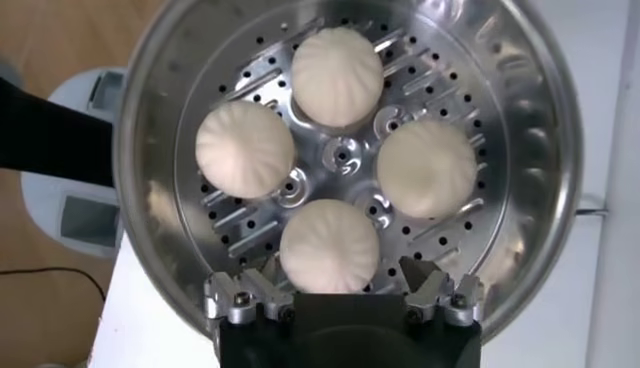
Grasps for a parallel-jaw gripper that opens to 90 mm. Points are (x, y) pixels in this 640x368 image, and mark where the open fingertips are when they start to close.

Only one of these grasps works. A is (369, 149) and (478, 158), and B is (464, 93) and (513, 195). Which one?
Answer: A

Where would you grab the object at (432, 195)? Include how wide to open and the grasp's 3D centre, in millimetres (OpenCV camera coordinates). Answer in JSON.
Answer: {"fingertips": [[400, 118], [445, 223]], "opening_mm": 90, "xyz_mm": [78, -12, 259]}

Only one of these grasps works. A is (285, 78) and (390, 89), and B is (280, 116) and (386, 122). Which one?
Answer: A

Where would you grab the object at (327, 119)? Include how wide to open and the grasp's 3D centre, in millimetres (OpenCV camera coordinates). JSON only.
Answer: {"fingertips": [[283, 85], [392, 83]], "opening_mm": 90, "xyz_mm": [12, -83, 270]}

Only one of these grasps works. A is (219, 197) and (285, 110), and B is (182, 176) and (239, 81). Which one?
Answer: A

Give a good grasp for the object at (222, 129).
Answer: [[219, 199], [277, 102]]

